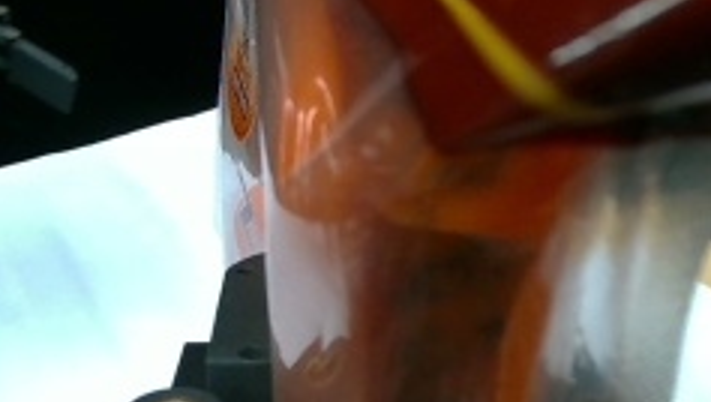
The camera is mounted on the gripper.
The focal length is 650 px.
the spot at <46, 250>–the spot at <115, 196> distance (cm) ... 7.7
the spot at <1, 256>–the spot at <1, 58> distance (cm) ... 16.9
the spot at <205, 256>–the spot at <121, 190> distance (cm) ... 11.9
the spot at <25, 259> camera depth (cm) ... 45.1
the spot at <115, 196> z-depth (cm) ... 51.7
